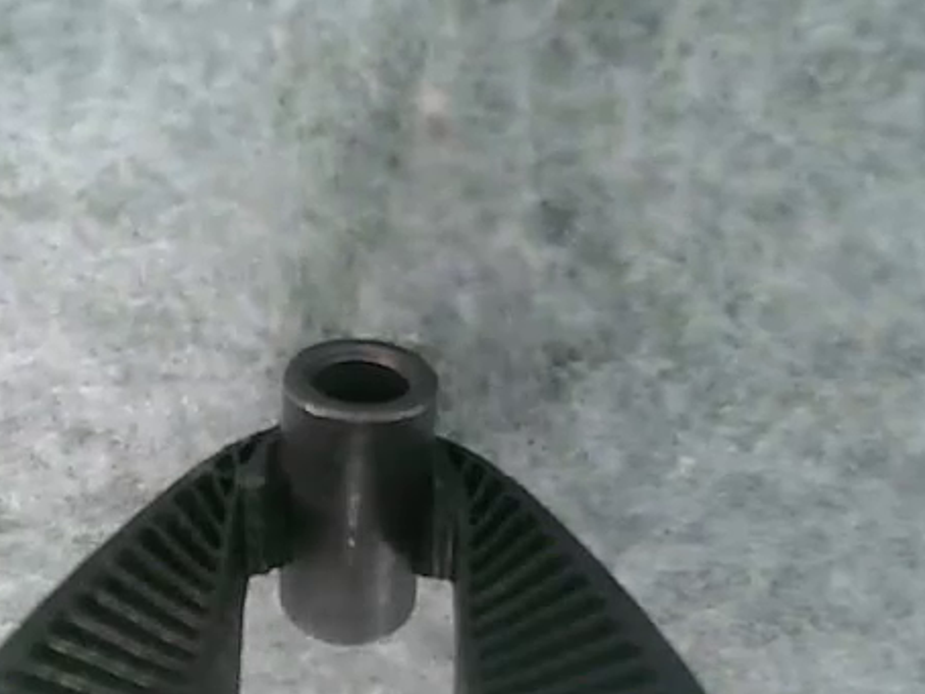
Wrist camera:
Prompt: What's the physical length of the held sleeve at (357, 528)? Answer in a sentence.
Response: The longest measurement of the held sleeve at (357, 528) is around 3.9 cm.

Prompt: What's the actual width across the held sleeve at (357, 528)? Answer in a sentence.
Response: To fit around the held sleeve at (357, 528), the fingers should spread 1.8 cm.

Prompt: Camera-to-held sleeve at (357, 528) range? Answer in a sentence.
Response: From where the picture was taken, the held sleeve at (357, 528) is about 11.1 cm away.

